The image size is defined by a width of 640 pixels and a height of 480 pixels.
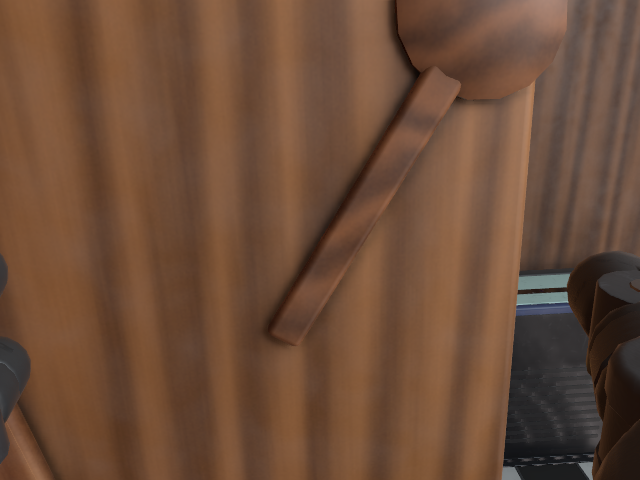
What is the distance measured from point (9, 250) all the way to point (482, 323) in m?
0.308

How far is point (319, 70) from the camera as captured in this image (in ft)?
0.972

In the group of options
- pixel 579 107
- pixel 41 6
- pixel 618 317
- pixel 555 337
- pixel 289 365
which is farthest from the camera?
pixel 579 107

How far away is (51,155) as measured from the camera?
30.5 centimetres

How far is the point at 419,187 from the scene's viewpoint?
320mm

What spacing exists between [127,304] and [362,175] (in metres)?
0.172

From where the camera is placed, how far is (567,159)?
123.7 centimetres

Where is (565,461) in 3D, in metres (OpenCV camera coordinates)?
(0.554, 0.500, 1.171)

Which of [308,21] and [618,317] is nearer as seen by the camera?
[618,317]

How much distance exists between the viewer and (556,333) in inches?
42.75

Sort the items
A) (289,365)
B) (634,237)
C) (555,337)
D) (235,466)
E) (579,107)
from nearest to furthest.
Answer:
(289,365), (235,466), (555,337), (579,107), (634,237)

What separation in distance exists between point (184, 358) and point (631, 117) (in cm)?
124.4

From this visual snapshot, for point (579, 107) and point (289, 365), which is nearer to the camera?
point (289, 365)

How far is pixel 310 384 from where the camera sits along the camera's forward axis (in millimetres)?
360

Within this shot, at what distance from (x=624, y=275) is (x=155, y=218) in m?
0.260

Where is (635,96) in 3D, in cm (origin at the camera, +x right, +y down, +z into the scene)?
(72.8, -33.1, 119.7)

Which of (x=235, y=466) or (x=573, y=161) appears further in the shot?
(x=573, y=161)

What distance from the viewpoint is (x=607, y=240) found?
1305 mm

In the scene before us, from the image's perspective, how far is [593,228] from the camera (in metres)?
1.294

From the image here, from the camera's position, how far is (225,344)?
1.142ft

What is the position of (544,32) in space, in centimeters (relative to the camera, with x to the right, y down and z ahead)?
(12.3, -11.3, 28.3)

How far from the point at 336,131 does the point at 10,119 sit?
7.39 inches

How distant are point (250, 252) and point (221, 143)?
70mm
